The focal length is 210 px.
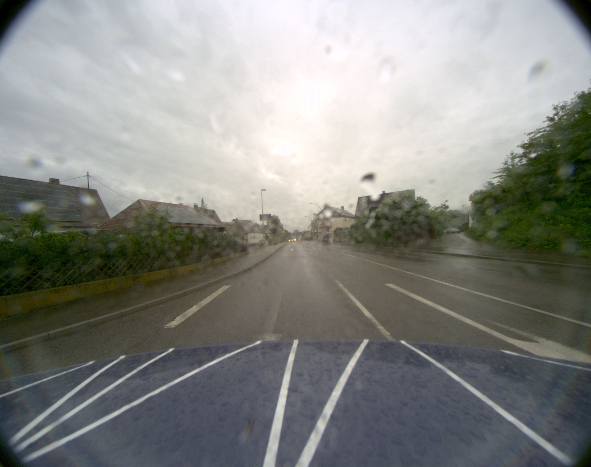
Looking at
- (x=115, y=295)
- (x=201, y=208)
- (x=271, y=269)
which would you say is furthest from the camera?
(x=201, y=208)

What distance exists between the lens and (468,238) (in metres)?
21.9

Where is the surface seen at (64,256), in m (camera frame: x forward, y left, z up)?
(5.50, 6.15, -0.54)

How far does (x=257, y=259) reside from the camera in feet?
45.0

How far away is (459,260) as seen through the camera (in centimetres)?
1127

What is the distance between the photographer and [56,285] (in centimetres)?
512

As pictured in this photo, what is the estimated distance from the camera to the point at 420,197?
2106 cm

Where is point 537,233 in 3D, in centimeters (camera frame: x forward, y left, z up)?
(1170, -1357, 11)

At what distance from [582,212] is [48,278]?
20796mm

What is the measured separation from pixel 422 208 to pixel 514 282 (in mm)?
14795

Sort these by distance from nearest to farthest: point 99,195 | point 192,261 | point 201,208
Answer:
1. point 192,261
2. point 99,195
3. point 201,208

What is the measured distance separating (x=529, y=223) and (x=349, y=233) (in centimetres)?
2026

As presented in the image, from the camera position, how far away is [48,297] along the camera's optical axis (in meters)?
4.90

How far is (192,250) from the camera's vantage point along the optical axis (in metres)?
9.71

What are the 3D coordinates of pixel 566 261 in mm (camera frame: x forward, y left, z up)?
(9850, -12817, -1201)

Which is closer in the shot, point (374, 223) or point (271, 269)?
point (271, 269)

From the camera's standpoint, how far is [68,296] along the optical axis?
521 cm

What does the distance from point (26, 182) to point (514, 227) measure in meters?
42.3

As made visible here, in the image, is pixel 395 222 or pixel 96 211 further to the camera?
pixel 96 211

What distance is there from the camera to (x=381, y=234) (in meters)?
23.4

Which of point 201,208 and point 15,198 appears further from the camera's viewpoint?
point 201,208

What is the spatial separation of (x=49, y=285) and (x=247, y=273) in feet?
19.1

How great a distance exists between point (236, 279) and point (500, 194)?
26860 millimetres
